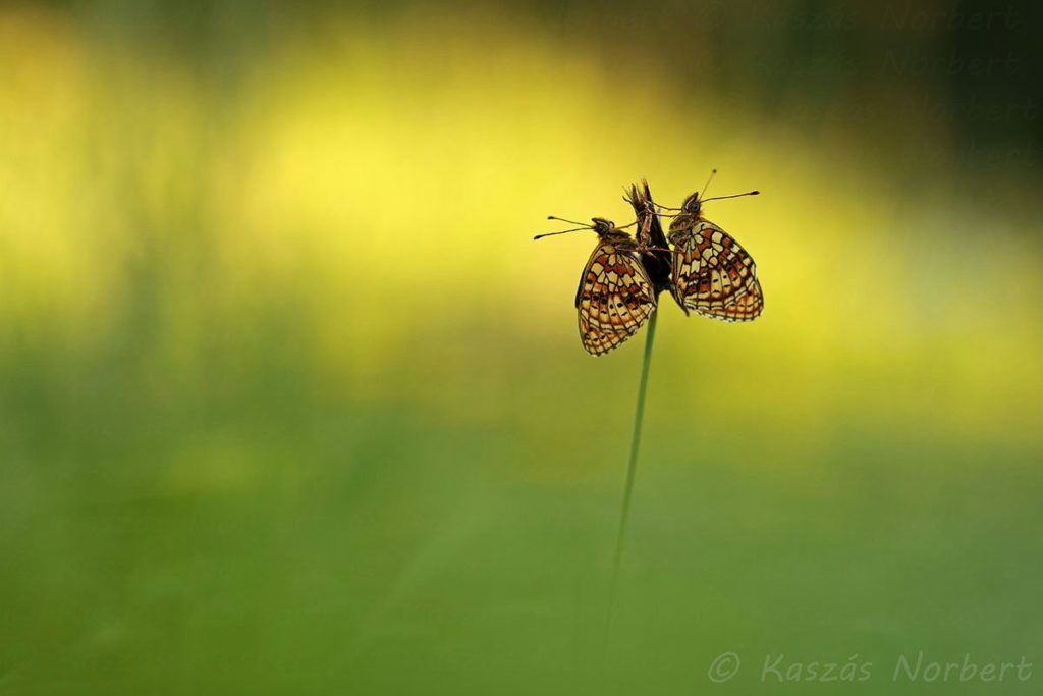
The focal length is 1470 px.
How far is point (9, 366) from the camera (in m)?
0.250
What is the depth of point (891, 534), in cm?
26.6
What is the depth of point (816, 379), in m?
0.273
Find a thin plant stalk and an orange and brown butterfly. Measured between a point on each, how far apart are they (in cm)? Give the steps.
Thin plant stalk: pixel (632, 467), depth ≈ 26.4 cm
Orange and brown butterfly: pixel (711, 265), depth ≈ 25.5 cm
Gap across the image ≈ 3.8 cm
Depth gap = 26.4 - 25.5 = 0.9 cm
Straight-line distance = sqrt(gap across the image^2 + depth gap^2) = sqrt(3.8^2 + 0.9^2) = 3.9 cm
